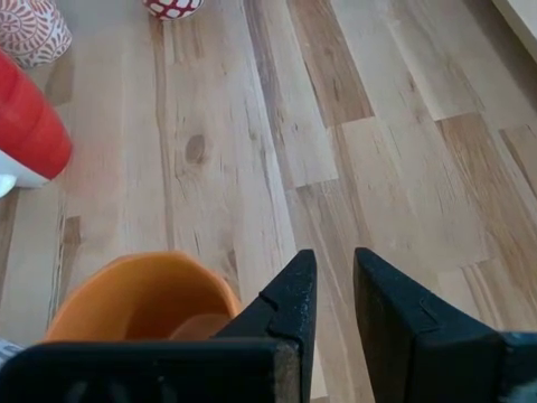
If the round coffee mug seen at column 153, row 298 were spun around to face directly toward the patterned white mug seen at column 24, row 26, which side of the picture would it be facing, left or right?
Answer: left
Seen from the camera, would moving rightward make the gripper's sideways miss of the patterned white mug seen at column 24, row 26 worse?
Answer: yes
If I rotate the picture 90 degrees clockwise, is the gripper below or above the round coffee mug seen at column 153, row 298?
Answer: below
